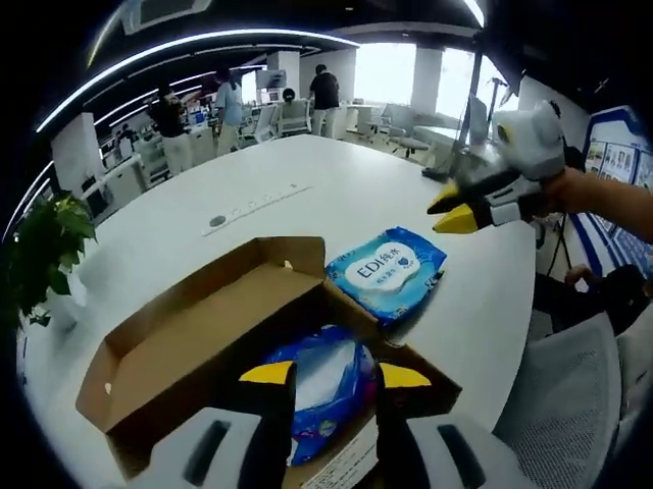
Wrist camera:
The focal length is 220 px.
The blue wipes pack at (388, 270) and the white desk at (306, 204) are 10.6 inches apart.
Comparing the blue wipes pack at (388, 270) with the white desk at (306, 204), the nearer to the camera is the blue wipes pack.
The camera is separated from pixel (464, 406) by 6.9 inches.
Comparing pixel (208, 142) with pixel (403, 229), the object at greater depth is pixel (208, 142).
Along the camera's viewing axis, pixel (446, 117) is 115.0 inches out.
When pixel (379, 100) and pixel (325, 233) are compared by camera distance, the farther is pixel (379, 100).
